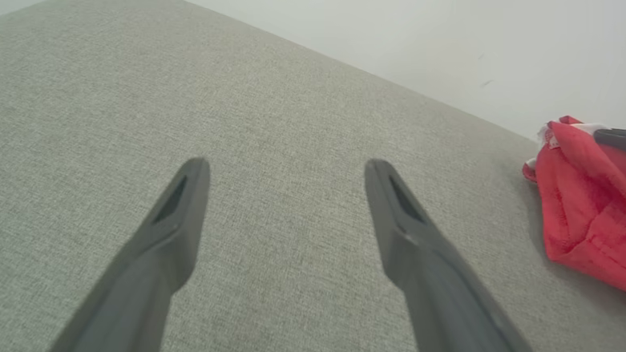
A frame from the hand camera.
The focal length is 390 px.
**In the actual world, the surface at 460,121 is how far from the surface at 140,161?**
14 in

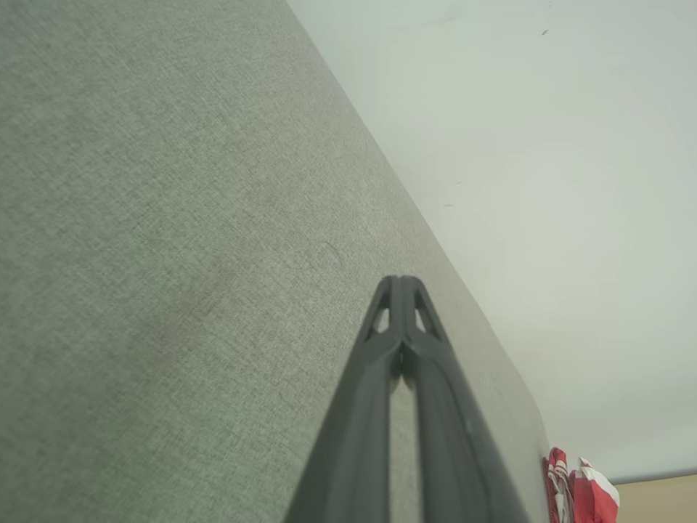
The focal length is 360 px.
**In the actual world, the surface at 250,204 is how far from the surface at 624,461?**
58 in

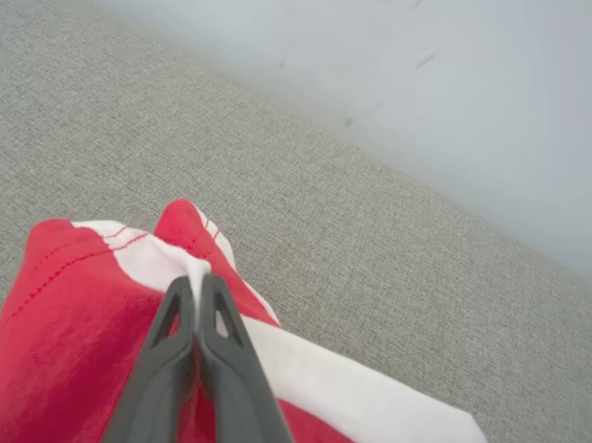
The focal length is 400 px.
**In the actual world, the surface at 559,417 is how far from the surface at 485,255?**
3 in

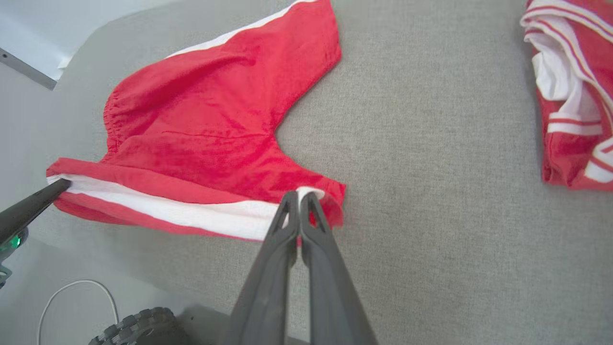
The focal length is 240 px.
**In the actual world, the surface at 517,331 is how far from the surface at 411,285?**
3 in

